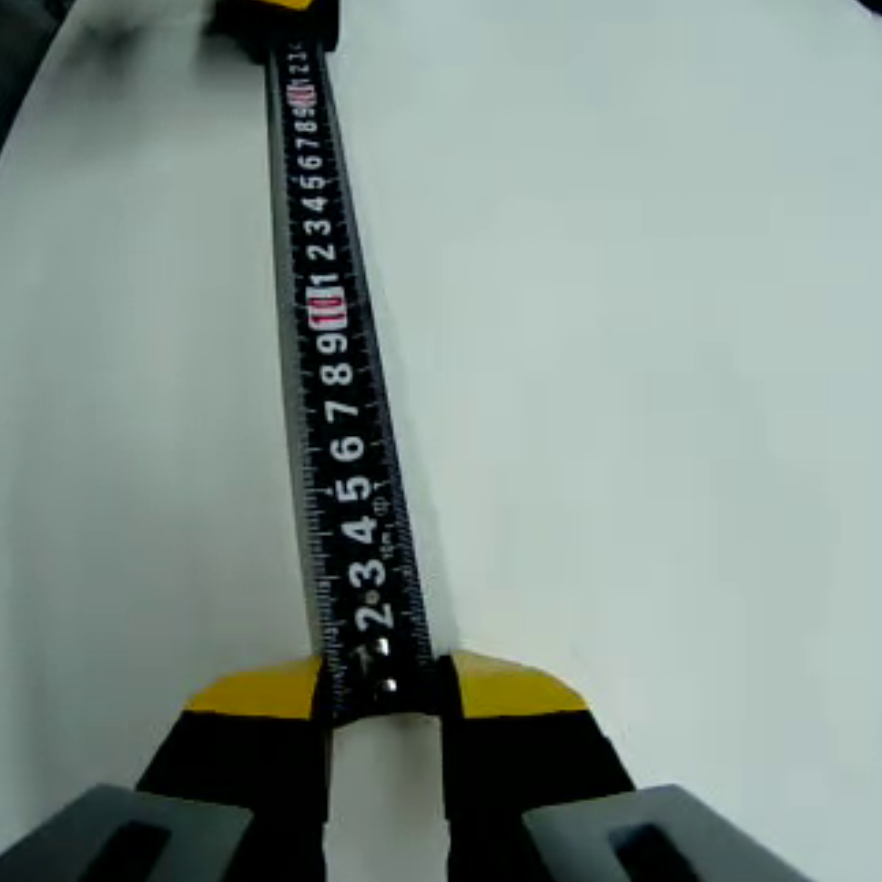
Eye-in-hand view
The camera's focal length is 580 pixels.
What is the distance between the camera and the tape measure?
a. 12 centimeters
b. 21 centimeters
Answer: a
